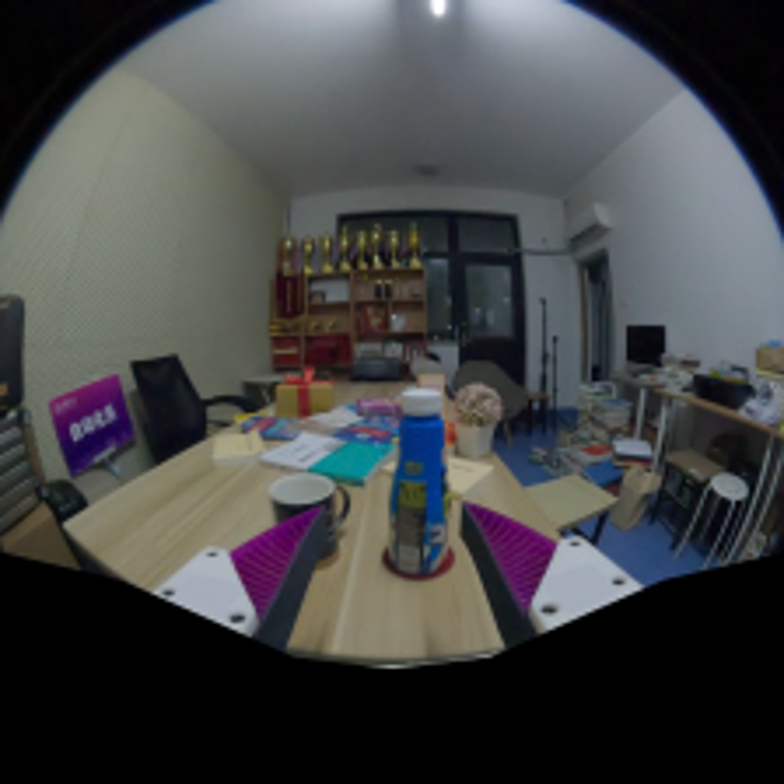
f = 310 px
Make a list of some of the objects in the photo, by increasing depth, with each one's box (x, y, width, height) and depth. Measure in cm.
1. black mug: [270, 472, 80, 88], 34.5 cm
2. teal book: [308, 441, 84, 45], 62.2 cm
3. potted flower: [455, 382, 49, 76], 63.6 cm
4. gold gift box: [276, 382, 60, 34], 104.5 cm
5. black office chair: [130, 354, 129, 108], 139.0 cm
6. black monitor: [626, 326, 39, 42], 198.0 cm
7. gold trophy: [280, 238, 18, 38], 335.1 cm
8. wooden bookshelf: [270, 270, 157, 101], 349.6 cm

